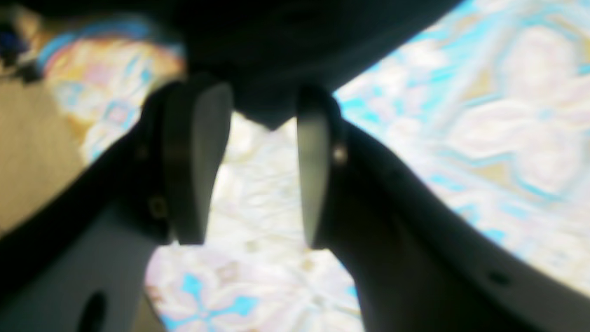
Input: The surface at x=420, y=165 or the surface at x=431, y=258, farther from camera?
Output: surface at x=420, y=165
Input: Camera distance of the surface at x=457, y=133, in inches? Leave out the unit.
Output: 7.8
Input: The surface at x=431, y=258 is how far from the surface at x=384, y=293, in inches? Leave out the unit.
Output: 0.8
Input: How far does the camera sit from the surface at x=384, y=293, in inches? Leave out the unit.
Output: 3.2
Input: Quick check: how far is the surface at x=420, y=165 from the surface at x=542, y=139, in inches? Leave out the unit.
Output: 2.4
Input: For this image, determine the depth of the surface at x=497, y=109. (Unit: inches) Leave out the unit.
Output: 7.7
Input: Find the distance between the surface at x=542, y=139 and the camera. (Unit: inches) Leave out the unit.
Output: 8.0
